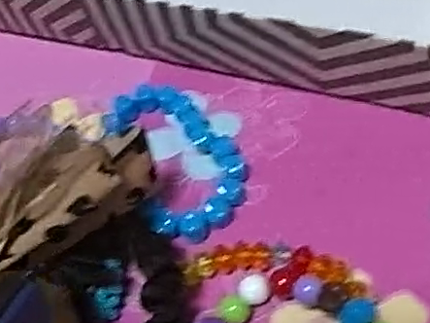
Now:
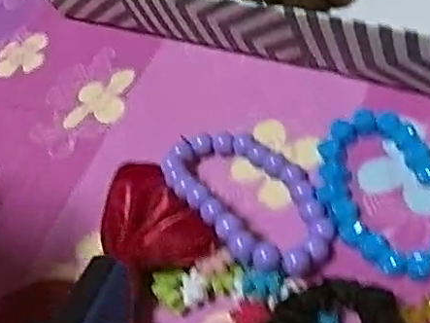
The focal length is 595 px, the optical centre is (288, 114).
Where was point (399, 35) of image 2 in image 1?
[176, 10]
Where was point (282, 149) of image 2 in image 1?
[74, 124]
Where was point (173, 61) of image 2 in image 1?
out of view
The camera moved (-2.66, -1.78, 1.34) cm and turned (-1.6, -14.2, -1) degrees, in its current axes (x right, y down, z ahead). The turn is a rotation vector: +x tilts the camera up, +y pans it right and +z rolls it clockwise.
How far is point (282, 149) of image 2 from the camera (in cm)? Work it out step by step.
In image 1: (74, 124)
Lens distortion: too large to triangulate
Estimated depth ≈ 24.0 cm
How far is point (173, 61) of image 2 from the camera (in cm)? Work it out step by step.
In image 1: out of view, so can't triangulate
Estimated depth ≈ 29.3 cm
